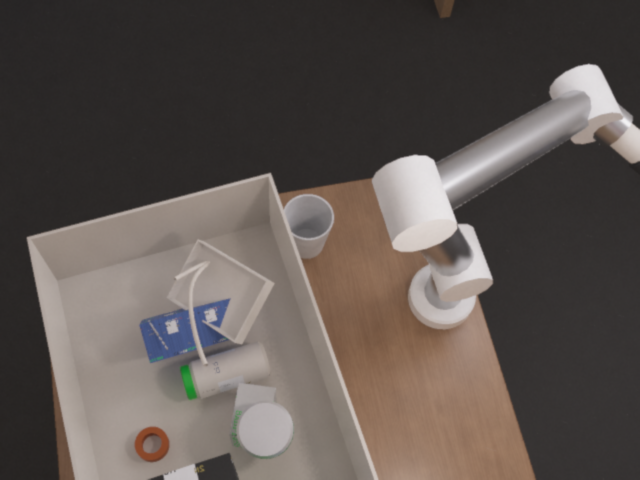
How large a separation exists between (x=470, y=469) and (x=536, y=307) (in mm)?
1001

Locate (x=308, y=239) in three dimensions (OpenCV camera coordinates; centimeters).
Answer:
(-1.9, -0.1, 137.6)

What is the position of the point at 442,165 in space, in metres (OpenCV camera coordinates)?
(0.164, -0.100, 1.094)

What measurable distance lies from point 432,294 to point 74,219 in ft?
4.22

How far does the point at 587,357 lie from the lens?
86.11 inches

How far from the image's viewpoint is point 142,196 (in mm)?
2343

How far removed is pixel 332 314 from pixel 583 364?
103.0cm

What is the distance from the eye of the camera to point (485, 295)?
7.392 ft

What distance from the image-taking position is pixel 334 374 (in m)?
1.24

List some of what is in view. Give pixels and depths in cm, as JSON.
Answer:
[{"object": "can", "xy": [265, 429], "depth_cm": 121.4}]

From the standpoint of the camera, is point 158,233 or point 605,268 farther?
point 605,268

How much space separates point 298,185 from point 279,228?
0.99 meters

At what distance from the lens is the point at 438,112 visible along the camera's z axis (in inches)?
98.89

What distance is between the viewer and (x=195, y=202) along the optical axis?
1.35 m

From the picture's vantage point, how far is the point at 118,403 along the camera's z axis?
134.5 cm

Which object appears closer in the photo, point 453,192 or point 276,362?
point 453,192

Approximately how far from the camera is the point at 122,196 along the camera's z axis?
234.0cm

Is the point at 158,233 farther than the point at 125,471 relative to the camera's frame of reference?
Yes
